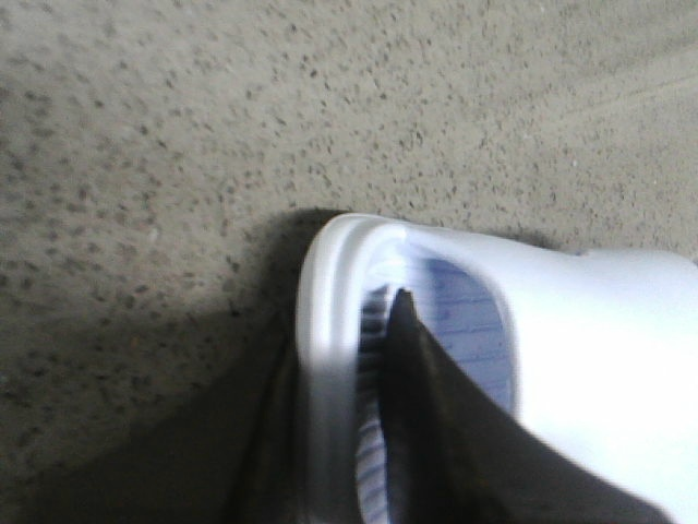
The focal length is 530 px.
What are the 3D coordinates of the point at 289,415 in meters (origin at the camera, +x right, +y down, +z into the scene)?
(-0.011, 0.032, 0.096)

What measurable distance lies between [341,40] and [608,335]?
0.384 ft

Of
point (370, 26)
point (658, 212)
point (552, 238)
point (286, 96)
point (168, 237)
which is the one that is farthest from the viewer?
point (658, 212)

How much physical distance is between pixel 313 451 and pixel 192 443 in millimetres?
41

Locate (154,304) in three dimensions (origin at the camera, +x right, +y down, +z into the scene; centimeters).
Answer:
(-4.1, 1.4, 11.2)

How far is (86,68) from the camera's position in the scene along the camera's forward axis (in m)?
0.109

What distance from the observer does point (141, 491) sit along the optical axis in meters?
0.058

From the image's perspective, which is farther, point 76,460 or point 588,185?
point 588,185

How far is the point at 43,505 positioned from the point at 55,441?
4.6cm

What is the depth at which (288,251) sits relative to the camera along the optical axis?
135 mm

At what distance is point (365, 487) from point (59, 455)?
60mm

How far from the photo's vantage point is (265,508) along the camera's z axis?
0.233 ft

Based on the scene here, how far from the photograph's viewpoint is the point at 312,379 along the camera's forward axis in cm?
10.5

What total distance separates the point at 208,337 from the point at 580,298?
4.25 inches

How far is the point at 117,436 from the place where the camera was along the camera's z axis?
10.5 centimetres

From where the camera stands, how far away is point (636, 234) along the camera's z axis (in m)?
0.261

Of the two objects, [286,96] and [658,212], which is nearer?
[286,96]

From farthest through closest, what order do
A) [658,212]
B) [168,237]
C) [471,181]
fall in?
[658,212] → [471,181] → [168,237]

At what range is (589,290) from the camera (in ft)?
0.538

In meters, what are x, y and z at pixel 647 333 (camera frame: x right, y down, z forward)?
(0.094, 0.030, 0.171)

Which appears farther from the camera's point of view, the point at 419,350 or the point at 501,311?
the point at 501,311

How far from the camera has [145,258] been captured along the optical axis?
0.112 m

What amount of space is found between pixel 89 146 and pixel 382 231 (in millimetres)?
67
